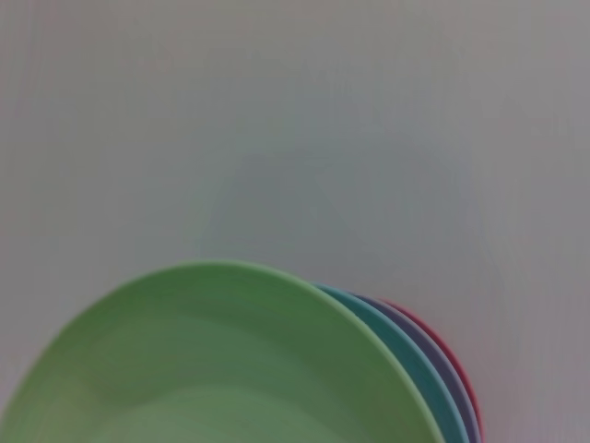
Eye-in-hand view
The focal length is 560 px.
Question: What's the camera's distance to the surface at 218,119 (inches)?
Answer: 16.9 in

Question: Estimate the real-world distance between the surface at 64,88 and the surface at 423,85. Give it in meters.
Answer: 0.288 m

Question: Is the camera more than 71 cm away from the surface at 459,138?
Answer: no

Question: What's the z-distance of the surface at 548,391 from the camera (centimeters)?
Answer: 37.4 cm

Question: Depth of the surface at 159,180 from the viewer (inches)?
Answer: 17.1 in

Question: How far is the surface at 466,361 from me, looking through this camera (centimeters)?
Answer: 38.5 cm

